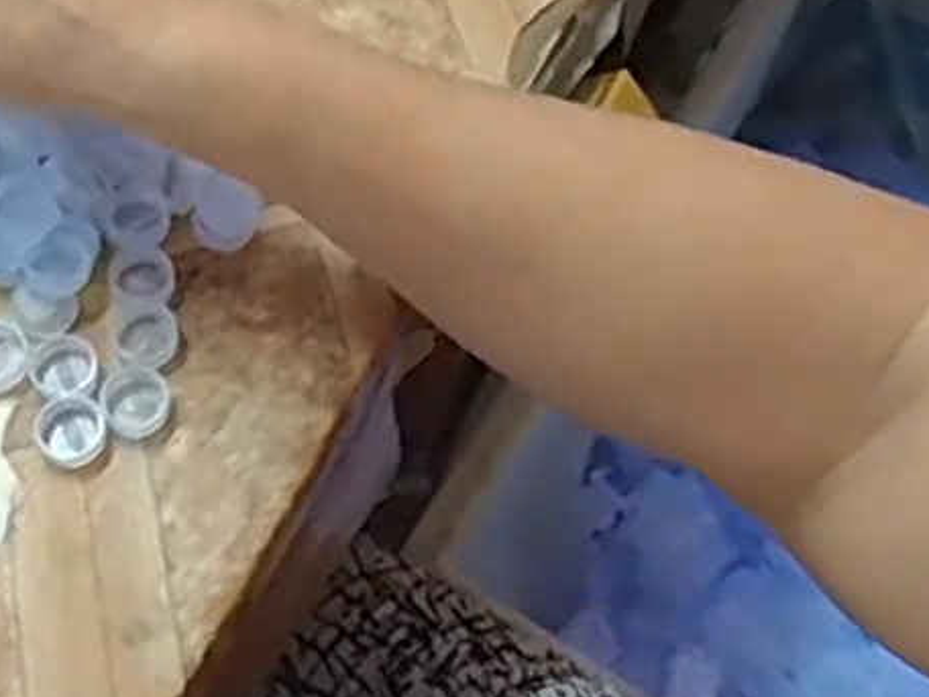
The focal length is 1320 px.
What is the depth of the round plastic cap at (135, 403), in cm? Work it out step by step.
Edges: (135, 366), (135, 441)
Physical size: about 2.3 cm
Size in pixels = 441 - 366 = 75 px
Depth = focal length * physical size / size in pixels = 1320 * 2.3 / 75 = 40.5 cm
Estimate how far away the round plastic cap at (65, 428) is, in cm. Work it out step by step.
Edges: (70, 395), (70, 470)
Physical size: about 2.2 cm
Size in pixels = 470 - 395 = 75 px
Depth = focal length * physical size / size in pixels = 1320 * 2.2 / 75 = 38.7 cm
